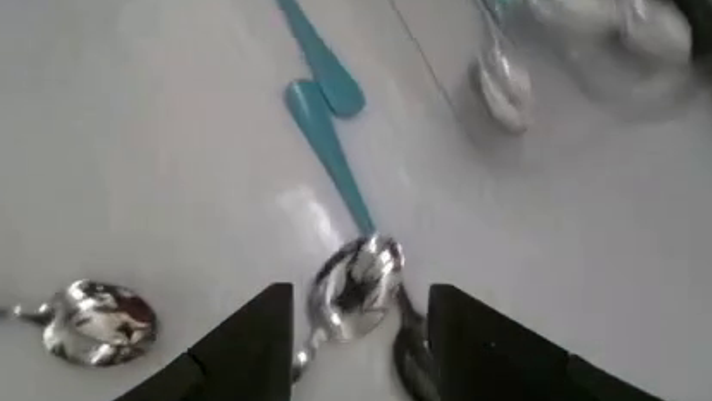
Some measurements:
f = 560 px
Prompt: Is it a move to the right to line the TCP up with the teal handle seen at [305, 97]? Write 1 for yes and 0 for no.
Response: 0

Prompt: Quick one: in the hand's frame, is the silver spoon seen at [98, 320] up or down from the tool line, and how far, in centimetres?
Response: Down: 8.6 centimetres

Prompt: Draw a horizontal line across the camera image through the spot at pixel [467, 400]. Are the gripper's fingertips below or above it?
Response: Above

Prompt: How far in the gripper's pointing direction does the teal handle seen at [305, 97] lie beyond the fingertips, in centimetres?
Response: Approximately 21.9 centimetres

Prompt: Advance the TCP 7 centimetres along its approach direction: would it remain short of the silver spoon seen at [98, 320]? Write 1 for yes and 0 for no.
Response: 1

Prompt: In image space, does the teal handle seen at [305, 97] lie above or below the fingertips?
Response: Above

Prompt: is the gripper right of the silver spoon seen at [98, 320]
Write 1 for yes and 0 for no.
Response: 1

